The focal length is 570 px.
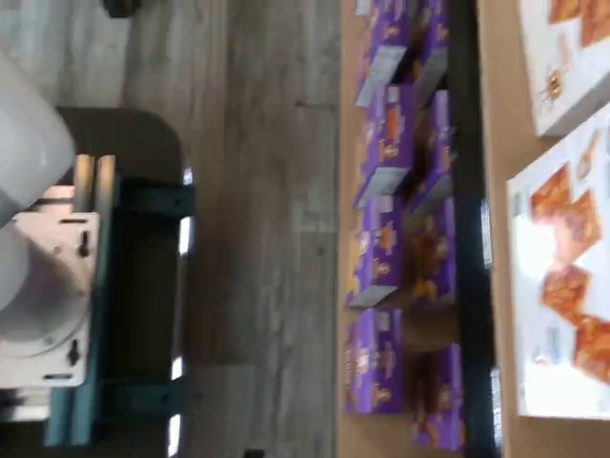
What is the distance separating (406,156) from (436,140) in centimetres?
6.8

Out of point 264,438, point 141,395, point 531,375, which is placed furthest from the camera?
point 264,438

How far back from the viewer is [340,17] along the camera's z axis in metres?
1.233

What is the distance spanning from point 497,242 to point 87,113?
0.600 m

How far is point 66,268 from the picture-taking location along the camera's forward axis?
622 mm

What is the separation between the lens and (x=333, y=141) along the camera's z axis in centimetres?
115.8

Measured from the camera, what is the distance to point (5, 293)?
45.9cm

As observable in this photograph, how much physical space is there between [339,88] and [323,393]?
0.611 m

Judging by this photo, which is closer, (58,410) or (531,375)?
(531,375)

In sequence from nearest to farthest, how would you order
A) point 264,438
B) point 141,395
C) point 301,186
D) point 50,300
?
point 50,300 → point 141,395 → point 264,438 → point 301,186

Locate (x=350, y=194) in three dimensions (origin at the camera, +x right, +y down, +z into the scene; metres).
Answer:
(0.068, -0.083, 1.048)

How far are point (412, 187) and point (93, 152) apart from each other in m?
0.535

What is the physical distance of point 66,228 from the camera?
0.643 m

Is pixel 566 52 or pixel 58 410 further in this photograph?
pixel 58 410

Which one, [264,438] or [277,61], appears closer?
[264,438]

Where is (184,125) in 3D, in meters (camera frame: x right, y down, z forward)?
(-0.253, -0.224, 1.132)

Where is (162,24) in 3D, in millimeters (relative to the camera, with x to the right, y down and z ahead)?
(-309, -441, 1187)

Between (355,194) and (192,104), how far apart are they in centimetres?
38.7

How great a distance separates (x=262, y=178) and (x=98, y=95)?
0.358m

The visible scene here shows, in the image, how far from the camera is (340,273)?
3.318ft

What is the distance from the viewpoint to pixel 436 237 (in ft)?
2.970

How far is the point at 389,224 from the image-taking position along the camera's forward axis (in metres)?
0.830

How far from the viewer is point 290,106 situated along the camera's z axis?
1169mm
